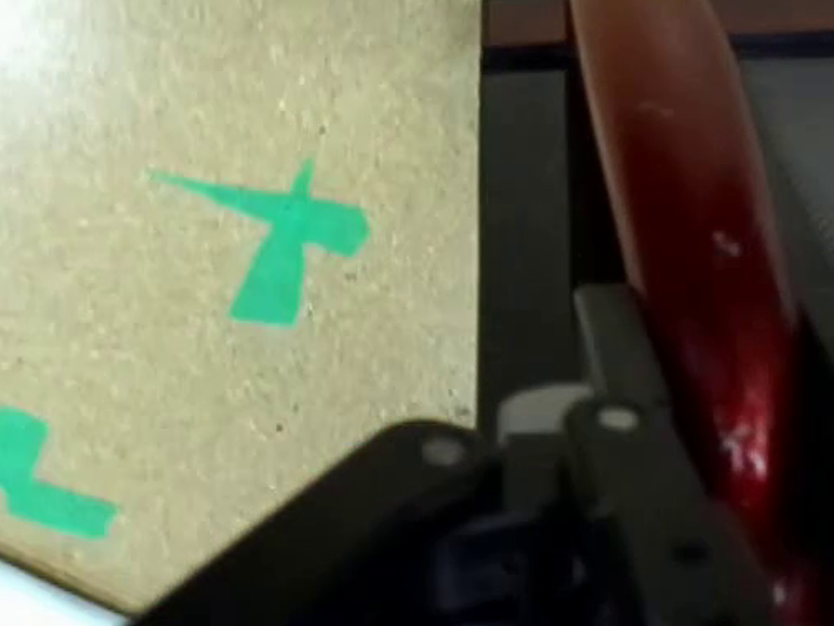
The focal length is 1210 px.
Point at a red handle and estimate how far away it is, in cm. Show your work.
Position in the image: (672, 134)
Edges: (639, 296), (784, 263)
Size in the image = sqrt((784 - 639)**2 + (296 - 263)**2) = 149 px
Real size ~ 1.9 cm
Distance from the camera = focal length * real size / size in the image = 1210 * 1.9 / 149 = 15.4 cm
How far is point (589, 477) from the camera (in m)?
0.115
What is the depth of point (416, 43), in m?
0.398
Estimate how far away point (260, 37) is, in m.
0.396
